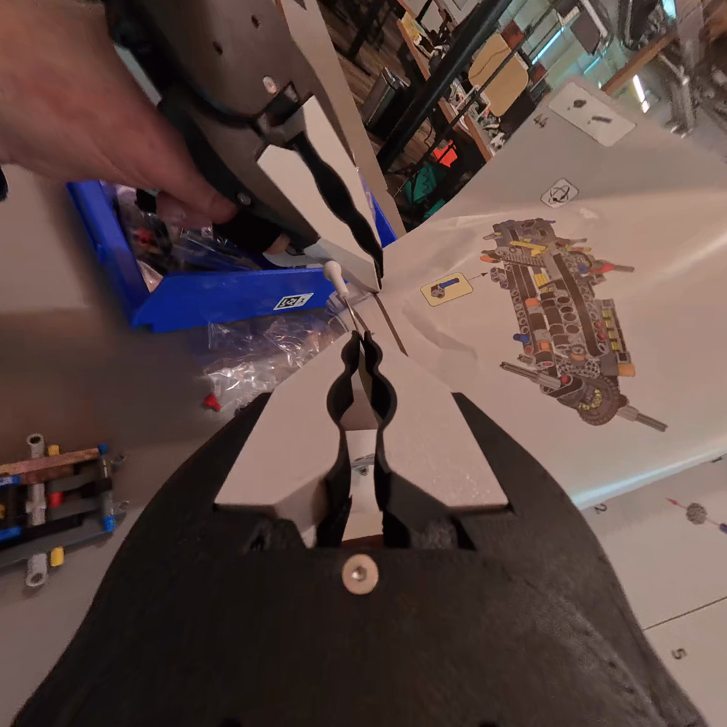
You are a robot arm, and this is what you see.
Please determine whether pixel (400, 398) is closer to the camera than pixel (64, 346).
=> Yes
Depth reading at pixel (22, 242)?
=> Around 24.2 cm
Pixel (219, 1) is how far from the camera?
=> Around 11.5 cm
Distance of pixel (382, 376) from the lens?
=> Around 10.2 cm
What's the depth to pixel (44, 267)?
=> Around 24.3 cm
Work out how far pixel (455, 421) is from the camera's viewpoint.
=> Around 8.5 cm
